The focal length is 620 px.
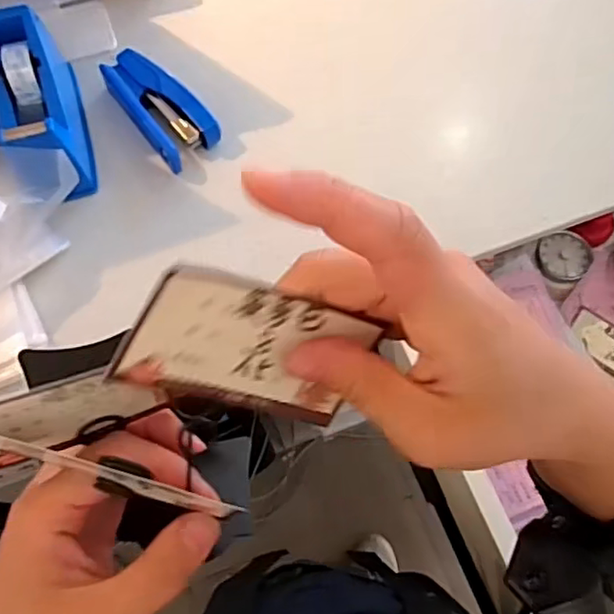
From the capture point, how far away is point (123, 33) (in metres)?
0.594

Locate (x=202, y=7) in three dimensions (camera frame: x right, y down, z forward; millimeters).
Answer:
(-103, -296, 616)

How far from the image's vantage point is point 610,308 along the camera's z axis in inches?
25.25

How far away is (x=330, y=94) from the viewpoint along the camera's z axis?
0.635 m

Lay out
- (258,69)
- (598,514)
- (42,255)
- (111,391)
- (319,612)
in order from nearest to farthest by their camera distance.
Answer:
(111,391), (598,514), (319,612), (42,255), (258,69)

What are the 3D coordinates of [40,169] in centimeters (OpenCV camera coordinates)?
(-19.8, -10.2, 46.3)

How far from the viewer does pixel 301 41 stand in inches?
24.72

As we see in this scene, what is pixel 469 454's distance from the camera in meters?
0.202

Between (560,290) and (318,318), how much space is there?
48.0cm

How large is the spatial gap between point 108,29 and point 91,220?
200 mm

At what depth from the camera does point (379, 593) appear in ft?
1.397

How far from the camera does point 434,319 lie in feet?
0.604

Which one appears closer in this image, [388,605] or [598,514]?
[598,514]

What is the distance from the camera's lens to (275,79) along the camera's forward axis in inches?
24.65

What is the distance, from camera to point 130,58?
1.789ft

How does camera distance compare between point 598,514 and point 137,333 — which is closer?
point 137,333

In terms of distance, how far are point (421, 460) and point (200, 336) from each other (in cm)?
8.4

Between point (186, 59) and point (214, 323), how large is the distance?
465mm

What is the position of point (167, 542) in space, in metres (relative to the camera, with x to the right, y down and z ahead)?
(-0.050, 0.085, 0.225)

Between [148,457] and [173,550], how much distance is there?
39 millimetres

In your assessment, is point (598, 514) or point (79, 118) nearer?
point (598, 514)

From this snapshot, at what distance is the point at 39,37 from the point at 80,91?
0.239ft

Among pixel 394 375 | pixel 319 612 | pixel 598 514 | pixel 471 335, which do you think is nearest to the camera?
pixel 471 335
